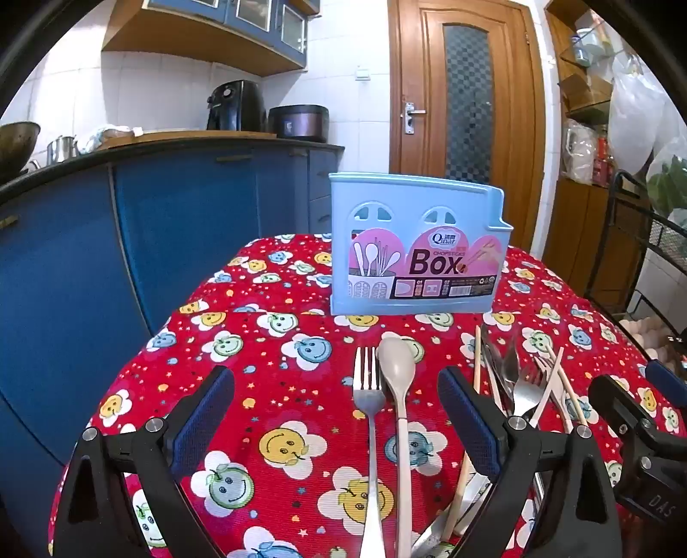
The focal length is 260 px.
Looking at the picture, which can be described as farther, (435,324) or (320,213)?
(320,213)

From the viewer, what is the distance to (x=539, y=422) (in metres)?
0.134

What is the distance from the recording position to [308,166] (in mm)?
1059

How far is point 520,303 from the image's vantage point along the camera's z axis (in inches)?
11.66

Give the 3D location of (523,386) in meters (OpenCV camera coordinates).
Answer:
(0.134, 0.067, 0.149)

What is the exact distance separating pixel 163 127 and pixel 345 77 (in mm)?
992

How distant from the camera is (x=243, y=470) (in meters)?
0.117

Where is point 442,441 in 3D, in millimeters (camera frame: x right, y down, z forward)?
(64, 90, 136)

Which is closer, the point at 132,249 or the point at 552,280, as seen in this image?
the point at 552,280

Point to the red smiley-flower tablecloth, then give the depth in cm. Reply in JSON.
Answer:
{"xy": [275, 356], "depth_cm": 20.3}

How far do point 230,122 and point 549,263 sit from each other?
5.135 feet

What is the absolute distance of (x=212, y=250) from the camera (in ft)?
2.105

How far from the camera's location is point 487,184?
1.166 meters

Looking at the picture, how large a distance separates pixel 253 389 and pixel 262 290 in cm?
16.2

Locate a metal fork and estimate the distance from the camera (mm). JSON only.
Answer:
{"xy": [368, 399], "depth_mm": 174}

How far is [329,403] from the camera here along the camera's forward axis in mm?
170

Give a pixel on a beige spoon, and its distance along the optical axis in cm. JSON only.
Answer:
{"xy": [397, 365], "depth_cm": 18.3}

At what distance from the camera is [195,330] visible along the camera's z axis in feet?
0.767

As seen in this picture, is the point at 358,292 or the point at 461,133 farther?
the point at 461,133

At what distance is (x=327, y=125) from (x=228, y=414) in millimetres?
1360
